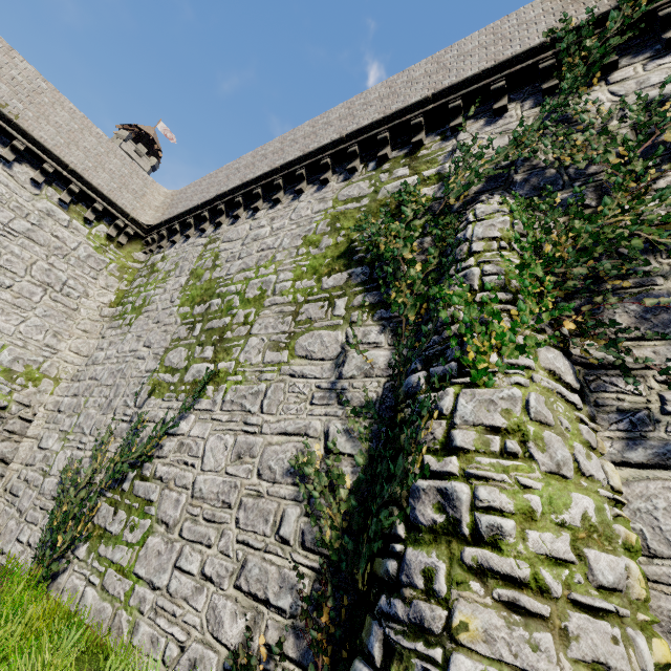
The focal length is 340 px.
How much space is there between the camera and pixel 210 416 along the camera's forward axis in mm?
7758

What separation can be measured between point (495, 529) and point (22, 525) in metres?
12.6

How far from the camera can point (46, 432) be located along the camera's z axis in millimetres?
11711

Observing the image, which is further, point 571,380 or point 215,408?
point 215,408

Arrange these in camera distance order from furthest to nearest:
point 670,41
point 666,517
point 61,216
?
point 61,216, point 670,41, point 666,517

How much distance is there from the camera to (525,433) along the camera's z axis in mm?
3561

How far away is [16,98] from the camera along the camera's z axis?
12.6m

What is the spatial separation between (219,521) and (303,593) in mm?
2259

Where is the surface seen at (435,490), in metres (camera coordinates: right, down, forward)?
(1.08, 1.67, 3.61)

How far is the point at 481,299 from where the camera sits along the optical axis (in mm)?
4586

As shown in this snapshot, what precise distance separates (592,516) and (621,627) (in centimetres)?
84

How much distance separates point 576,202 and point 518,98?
13.2ft

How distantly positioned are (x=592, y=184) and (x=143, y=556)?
10.8 metres

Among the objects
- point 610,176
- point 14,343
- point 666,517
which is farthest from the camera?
point 14,343

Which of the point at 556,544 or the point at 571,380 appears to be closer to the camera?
the point at 556,544

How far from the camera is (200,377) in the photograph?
872 cm

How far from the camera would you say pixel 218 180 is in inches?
574

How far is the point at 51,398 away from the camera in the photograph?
12656 mm

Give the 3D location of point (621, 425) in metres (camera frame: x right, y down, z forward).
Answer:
(3.37, 1.06, 3.96)

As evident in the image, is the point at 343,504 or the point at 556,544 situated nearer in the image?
the point at 556,544

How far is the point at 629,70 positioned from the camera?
21.8 ft

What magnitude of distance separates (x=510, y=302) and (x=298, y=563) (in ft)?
16.3

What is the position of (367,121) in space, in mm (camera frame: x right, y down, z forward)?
(975, -6540, 10234)
